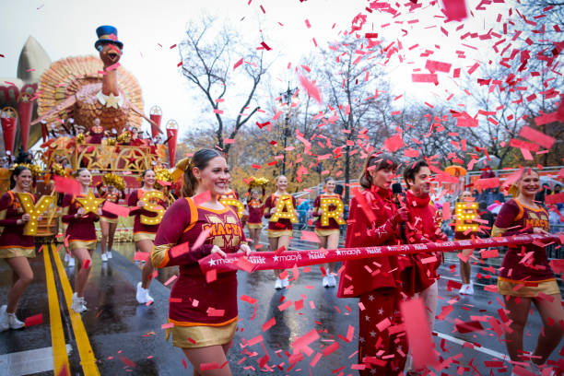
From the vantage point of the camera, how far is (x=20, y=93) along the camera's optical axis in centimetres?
3469

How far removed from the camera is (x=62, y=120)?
21484mm

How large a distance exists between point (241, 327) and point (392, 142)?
318 centimetres

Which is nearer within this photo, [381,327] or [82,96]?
[381,327]

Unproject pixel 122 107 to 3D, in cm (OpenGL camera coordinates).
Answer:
(-887, 448, -2131)

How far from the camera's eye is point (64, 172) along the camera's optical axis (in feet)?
48.3

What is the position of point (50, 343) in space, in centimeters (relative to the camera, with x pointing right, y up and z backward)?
(-278, -186, -461)

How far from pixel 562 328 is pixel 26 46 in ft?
188

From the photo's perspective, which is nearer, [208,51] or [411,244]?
[411,244]

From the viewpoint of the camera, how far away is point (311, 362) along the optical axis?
12.7ft

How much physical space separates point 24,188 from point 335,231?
19.6ft

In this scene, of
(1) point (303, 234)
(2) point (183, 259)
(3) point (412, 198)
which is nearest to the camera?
(2) point (183, 259)

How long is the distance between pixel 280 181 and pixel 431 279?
5.52 metres

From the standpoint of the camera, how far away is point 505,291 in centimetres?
383

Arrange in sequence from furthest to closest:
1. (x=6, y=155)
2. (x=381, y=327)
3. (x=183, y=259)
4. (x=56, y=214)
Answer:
(x=6, y=155) → (x=56, y=214) → (x=381, y=327) → (x=183, y=259)

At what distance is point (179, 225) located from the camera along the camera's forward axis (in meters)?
2.58

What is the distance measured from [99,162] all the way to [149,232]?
35.1ft

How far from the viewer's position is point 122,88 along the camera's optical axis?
24406 mm

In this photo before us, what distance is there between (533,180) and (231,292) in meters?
3.34

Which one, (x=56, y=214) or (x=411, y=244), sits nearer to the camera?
(x=411, y=244)

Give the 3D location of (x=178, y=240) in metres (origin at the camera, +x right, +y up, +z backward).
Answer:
(-0.70, -0.36, -2.61)

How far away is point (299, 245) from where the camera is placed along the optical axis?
14.8m

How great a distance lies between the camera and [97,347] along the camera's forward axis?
4.50 meters
